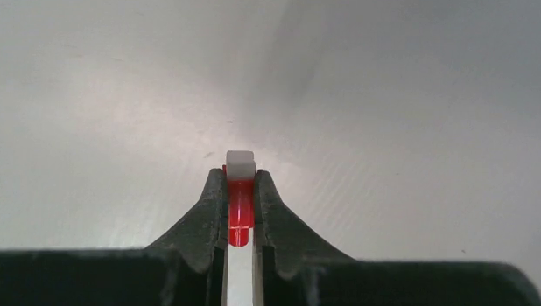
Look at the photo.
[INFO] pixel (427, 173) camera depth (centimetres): 20.0
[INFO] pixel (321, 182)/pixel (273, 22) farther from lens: pixel (321, 182)
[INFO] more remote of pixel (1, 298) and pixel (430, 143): pixel (430, 143)
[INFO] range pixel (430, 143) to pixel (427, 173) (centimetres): 1.7
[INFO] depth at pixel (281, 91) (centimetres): 18.1
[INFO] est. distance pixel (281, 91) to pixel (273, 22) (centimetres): 3.2
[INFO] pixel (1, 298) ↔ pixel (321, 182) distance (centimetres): 17.8
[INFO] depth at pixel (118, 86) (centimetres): 18.0
